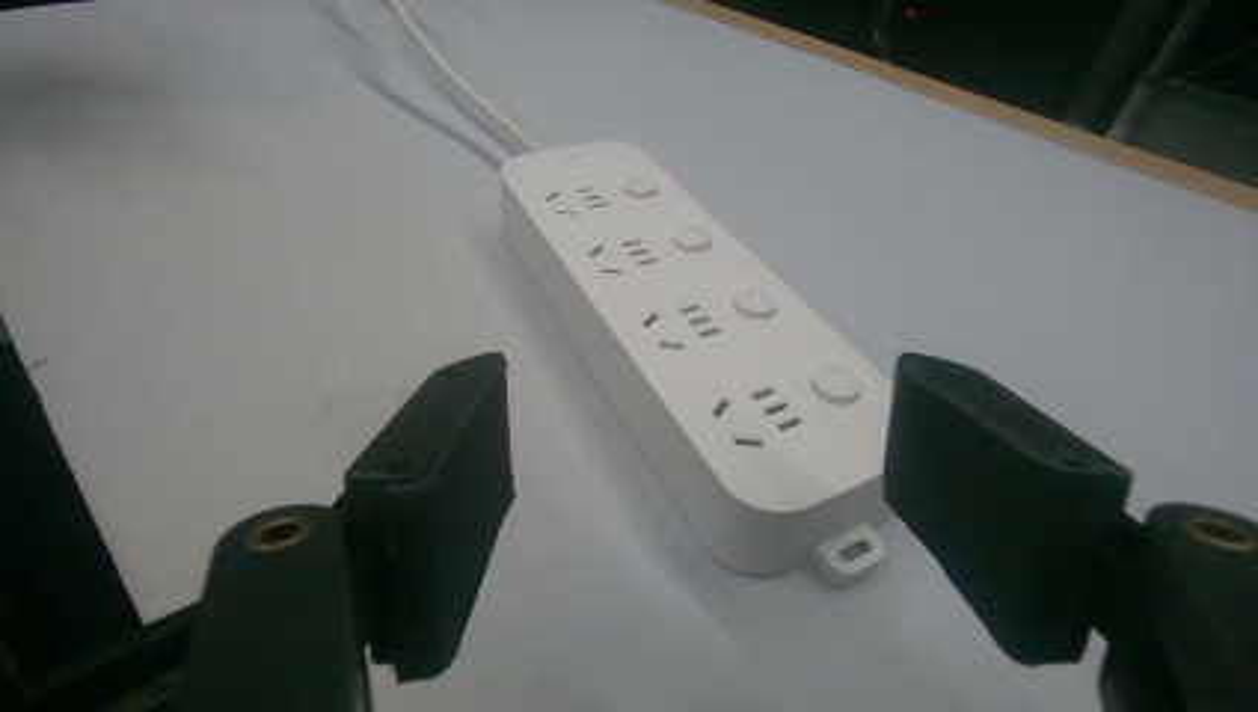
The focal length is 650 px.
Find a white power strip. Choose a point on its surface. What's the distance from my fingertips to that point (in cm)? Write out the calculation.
Where the fingertips would meet: pixel (678, 405), depth ≈ 11.2 cm
White power strip: pixel (749, 396), depth ≈ 17.9 cm
Forward = object depth − fingertip depth = 17.9 − 11.2 = 6.7 cm
Right of the fingertips ≈ 2.5 cm
Down from the fingertips ≈ 0.2 cm
Total distance = √(forward² + right² + down²) = √(6.7² + 2.5² + 0.2²) = 7.2 cm
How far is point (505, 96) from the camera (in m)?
0.398
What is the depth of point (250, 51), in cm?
43.0
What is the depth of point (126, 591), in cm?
16.2
